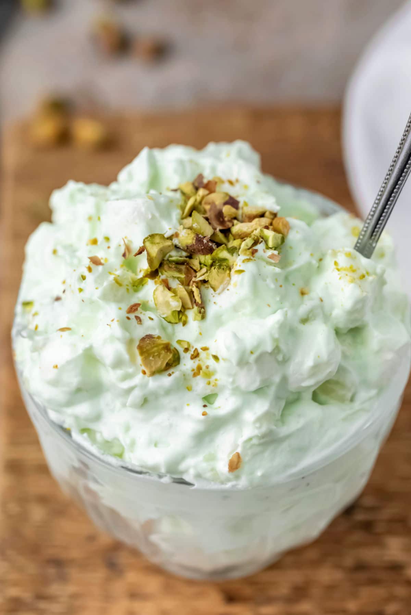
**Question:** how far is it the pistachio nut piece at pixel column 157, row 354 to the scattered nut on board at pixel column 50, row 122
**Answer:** 0.159 m

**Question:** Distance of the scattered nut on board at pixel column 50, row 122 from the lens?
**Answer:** 0.333 m

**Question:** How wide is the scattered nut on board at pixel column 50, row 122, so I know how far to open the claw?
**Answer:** 0.012 m

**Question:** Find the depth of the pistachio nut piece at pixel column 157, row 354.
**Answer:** 0.194 m

